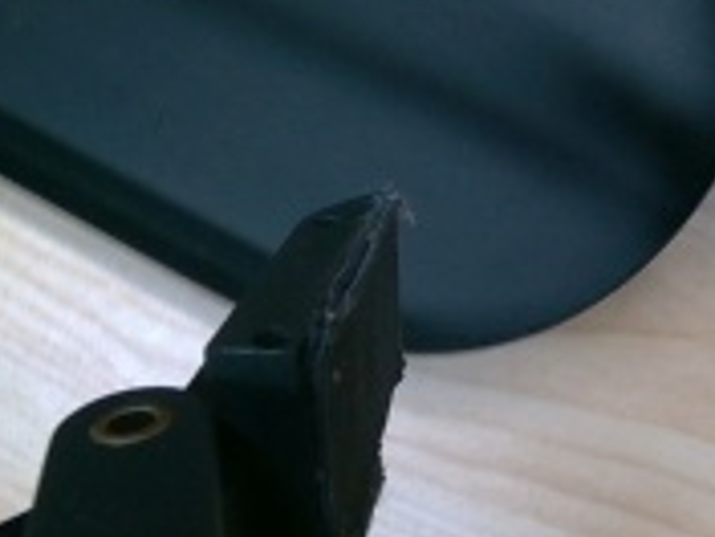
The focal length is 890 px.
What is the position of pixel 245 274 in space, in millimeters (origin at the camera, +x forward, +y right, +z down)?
(233, -27, 1)

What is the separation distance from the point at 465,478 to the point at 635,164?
3.43 inches

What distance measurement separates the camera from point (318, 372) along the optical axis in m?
0.07

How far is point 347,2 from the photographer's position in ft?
0.75

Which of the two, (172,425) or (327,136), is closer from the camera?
(172,425)

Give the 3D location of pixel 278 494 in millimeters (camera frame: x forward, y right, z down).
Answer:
(76, -6, 19)

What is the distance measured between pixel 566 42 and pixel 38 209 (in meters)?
0.14

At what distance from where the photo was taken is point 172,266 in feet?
0.79

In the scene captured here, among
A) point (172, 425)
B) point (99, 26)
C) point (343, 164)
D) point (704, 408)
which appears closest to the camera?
point (172, 425)

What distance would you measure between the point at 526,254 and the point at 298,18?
0.09 metres

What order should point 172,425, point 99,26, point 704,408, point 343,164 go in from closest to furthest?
point 172,425 < point 704,408 < point 343,164 < point 99,26

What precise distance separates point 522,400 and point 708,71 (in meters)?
0.09

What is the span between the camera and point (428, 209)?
22.1 cm

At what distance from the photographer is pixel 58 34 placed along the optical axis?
0.25 metres

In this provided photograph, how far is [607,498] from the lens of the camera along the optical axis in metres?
0.21

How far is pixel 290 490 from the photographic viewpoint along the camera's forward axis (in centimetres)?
7.6

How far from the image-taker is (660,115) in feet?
0.67

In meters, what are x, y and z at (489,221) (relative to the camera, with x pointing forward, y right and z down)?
(0.217, 0.033, -0.012)

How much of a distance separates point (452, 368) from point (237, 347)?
15.1cm

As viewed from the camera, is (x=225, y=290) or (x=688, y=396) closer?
(x=688, y=396)

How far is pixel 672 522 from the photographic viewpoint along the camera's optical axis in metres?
0.20

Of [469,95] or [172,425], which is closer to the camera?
[172,425]

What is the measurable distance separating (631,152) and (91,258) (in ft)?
0.47
